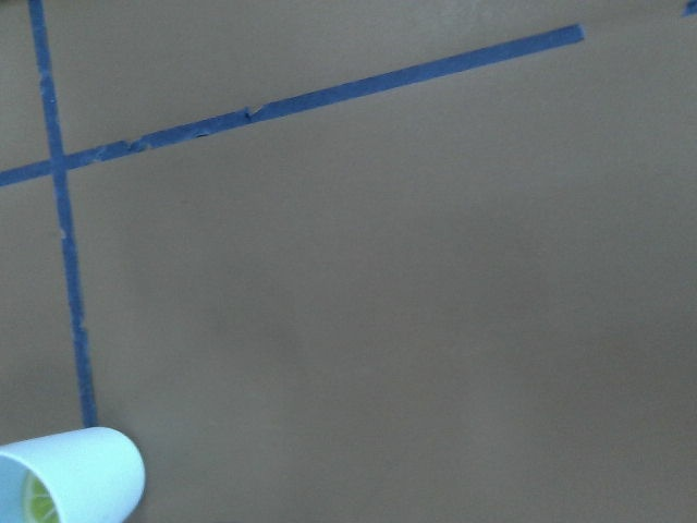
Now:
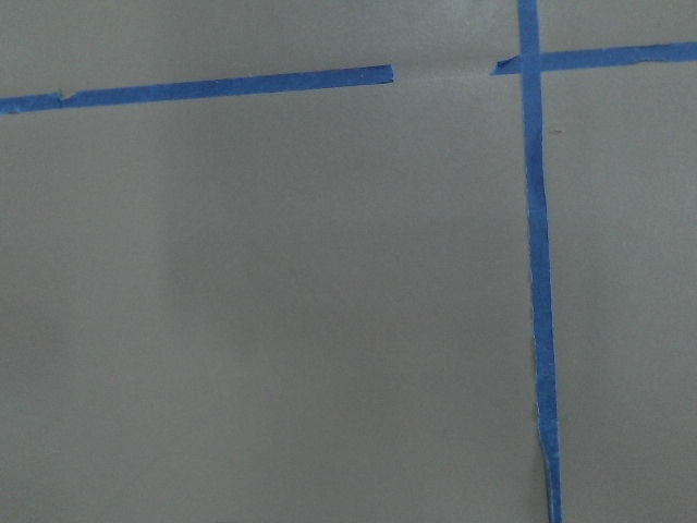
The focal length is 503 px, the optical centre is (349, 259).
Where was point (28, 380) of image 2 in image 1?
[266, 392]
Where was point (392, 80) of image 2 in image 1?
[582, 38]
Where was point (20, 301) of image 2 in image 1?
[243, 316]
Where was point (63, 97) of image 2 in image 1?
[251, 112]
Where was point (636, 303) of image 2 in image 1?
out of view
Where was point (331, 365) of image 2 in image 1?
[575, 324]
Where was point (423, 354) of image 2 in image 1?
[667, 298]
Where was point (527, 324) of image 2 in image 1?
out of view
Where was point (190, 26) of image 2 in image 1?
[365, 23]
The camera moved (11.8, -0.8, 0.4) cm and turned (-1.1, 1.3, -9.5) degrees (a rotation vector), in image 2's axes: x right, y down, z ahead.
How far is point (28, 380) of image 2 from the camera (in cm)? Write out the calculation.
Match in image 1: (266, 392)
Lens distortion: small
Without the rotation = (266, 392) rotated by (1.1, -1.3, 9.5) degrees = (235, 366)
Parallax in x = 235 − 28 = 207 px
Pixels from centre = 235 − 349 = -114 px
Depth = (focal length × move right − pixels from centre × move ahead) / parallax = (503 × 11.8 − (-114) × 0.4) / 207 = (5935.4 − (-45.6)) / 207 = 5981 / 207 = 28.9 cm
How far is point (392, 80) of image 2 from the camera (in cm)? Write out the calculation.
Match in image 1: (582, 38)
Lens distortion: small
Without the rotation = (582, 38) rotated by (1.1, -1.3, 9.5) degrees = (604, 70)
Parallax in x = 604 − 392 = 212 px
Pixels from centre = 604 − 349 = 255 px
Depth = (focal length × move right − pixels from centre × move ahead) / parallax = (503 × 11.8 − 255 × 0.4) / 212 = (5935.4 − 102) / 212 = 5833.4 / 212 = 27.5 cm
